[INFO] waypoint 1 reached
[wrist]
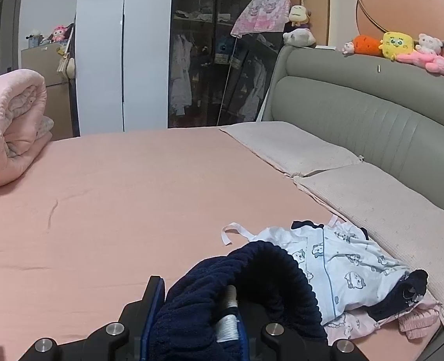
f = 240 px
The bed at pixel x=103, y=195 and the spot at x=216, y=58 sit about 1.77 meters from each other.
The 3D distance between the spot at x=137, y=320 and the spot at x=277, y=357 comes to 0.05 meters.
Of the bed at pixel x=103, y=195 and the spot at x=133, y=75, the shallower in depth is the bed at pixel x=103, y=195.
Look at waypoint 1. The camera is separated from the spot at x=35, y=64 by 1.38 meters.
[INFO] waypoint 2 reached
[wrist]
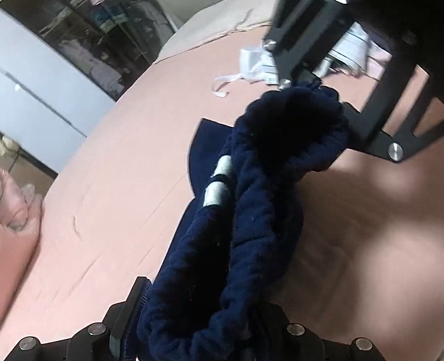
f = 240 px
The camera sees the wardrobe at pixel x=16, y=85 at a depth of 1.29 meters.
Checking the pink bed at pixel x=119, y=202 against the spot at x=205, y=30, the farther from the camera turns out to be the spot at x=205, y=30.
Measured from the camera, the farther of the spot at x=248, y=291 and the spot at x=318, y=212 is the spot at x=318, y=212.
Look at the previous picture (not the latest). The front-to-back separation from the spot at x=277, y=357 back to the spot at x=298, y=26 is 1.28 meters.
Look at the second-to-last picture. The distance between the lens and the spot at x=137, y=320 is 0.07 meters.
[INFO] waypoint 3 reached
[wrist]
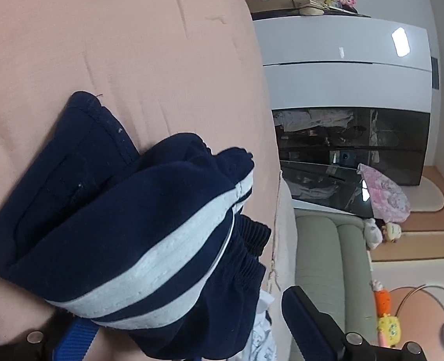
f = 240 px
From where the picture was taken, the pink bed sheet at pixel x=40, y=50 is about 0.09 meters away.
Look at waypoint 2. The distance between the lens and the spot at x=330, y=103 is 0.12 meters.
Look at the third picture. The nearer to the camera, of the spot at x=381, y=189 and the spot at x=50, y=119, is the spot at x=50, y=119.
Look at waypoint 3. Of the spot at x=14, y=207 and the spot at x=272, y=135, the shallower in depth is the spot at x=14, y=207.
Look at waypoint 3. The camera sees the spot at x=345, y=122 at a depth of 1.83 meters.
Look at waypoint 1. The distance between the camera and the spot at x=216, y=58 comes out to 1.97 meters.
